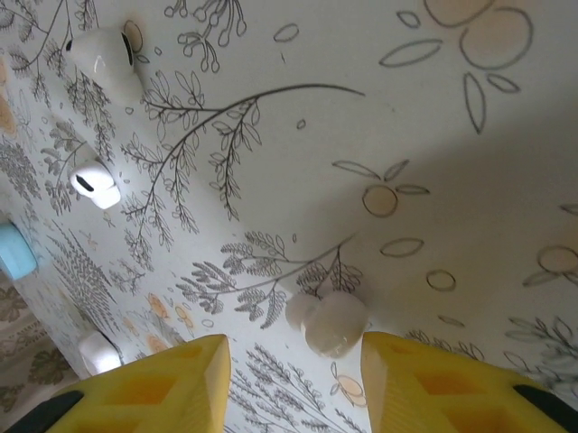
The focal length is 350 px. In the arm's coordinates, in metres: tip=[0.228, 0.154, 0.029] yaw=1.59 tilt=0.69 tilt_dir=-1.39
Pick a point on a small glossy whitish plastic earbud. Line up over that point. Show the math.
Small glossy whitish plastic earbud: pixel (327, 323)
Where the gripper would land: (310, 334)
Error right in the picture ~ 0.004 m
Error up in the picture ~ 0.004 m
Picture right, in the arm's axes = (cos(yaw), sin(yaw)) = (cos(1.59), sin(1.59)) = (-0.019, 1.000)
Picture up, in the arm's axes = (-sin(yaw), cos(yaw)) = (-1.000, -0.019)
Move = error right * picture right + error up * picture up = 0.004 * (-0.019, 1.000) + 0.004 * (-1.000, -0.019) = (-0.004, 0.004) m
Goal = tip + move = (0.228, 0.154) + (-0.004, 0.004) = (0.224, 0.158) m
Length of the move = sqrt((-0.004)**2 + 0.004**2) = 0.006 m
Lined up before moving (within 0.02 m)? 0.006 < 0.02, so yes
